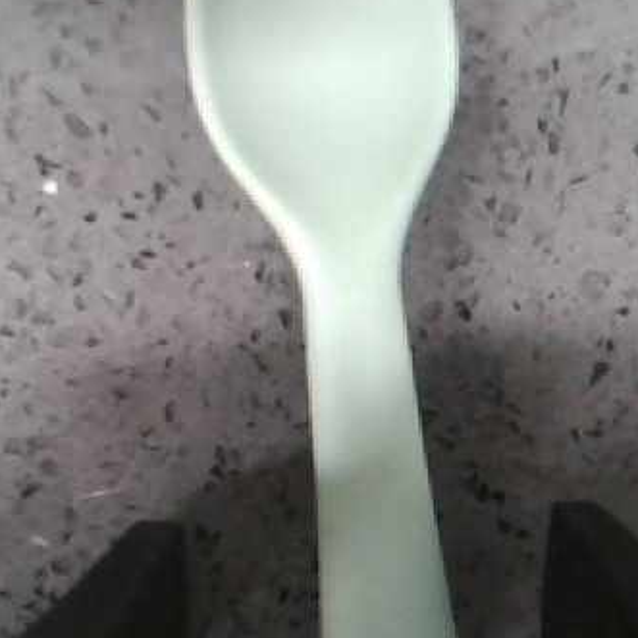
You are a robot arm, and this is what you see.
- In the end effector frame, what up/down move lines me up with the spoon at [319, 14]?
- Up by 6.6 centimetres.
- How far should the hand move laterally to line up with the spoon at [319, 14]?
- Left by 0.5 centimetres.
